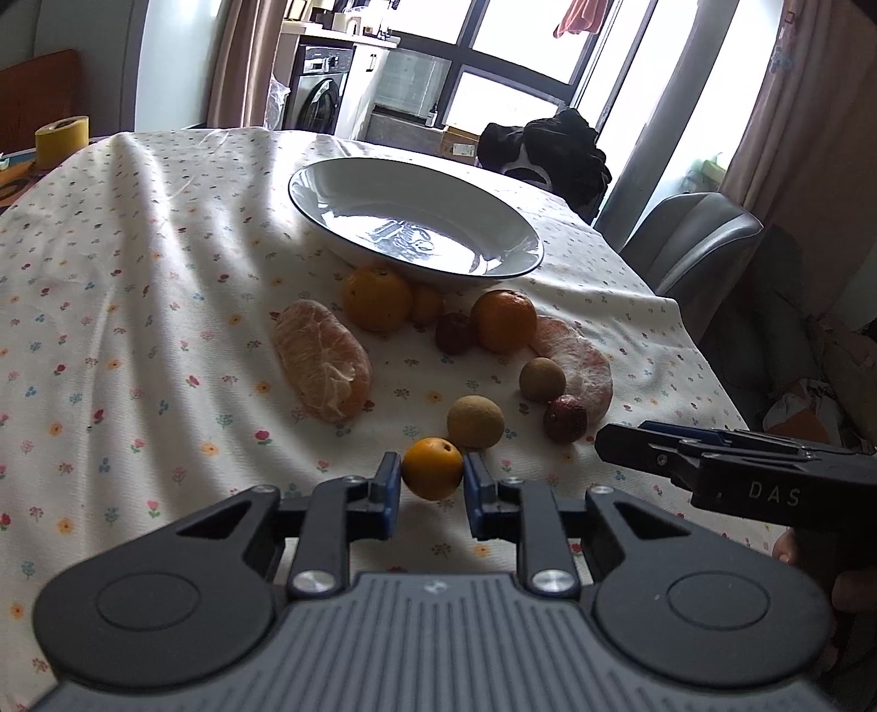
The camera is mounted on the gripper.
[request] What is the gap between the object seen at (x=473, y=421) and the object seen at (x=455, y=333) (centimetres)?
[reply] 5 cm
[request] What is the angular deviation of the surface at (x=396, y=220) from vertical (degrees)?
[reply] 87°
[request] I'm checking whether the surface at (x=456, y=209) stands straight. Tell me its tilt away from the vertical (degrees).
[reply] 54°
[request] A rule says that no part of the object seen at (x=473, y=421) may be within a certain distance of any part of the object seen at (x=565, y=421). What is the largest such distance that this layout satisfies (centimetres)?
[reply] 3 cm
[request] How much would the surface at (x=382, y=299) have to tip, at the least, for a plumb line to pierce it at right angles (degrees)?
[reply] 55°
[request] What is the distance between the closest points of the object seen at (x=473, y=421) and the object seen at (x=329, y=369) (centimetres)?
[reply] 4 cm
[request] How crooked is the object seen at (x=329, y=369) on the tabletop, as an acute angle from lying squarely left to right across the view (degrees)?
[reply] 49°
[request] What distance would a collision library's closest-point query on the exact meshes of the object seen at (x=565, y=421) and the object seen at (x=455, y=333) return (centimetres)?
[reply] 6 cm
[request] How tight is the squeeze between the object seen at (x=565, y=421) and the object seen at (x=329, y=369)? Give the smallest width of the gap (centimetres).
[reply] 9 cm
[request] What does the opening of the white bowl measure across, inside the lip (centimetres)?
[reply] 20 cm
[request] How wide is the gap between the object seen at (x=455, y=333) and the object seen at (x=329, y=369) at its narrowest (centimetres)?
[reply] 6 cm
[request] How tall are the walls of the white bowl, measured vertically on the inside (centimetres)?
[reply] 3 cm
